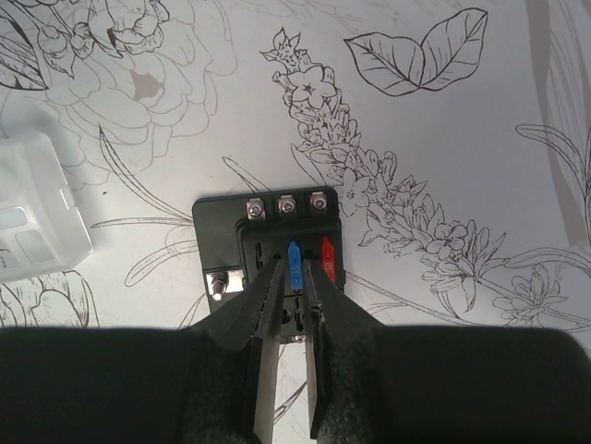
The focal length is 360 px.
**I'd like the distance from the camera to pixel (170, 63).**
15.6 cm

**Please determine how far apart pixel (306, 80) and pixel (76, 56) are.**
9.8 cm

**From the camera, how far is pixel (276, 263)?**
13.5 cm

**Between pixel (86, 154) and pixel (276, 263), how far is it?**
10.4 cm

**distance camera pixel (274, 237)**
16.8 cm

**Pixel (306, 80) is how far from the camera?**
16.3 cm

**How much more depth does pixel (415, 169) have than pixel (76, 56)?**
3.1 cm

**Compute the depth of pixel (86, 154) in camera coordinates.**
16.3 cm

